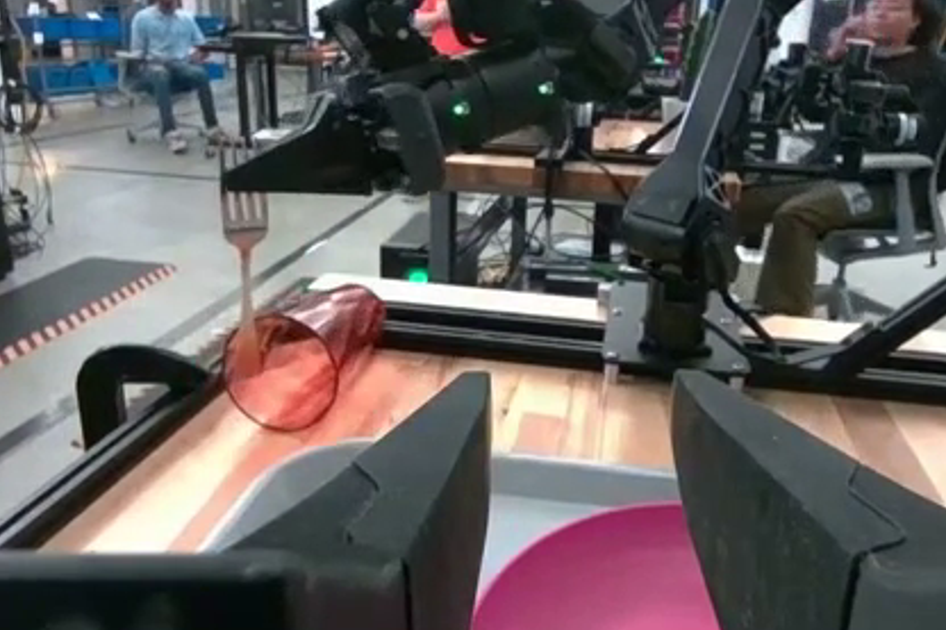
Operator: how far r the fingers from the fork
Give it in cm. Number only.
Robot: 36.3
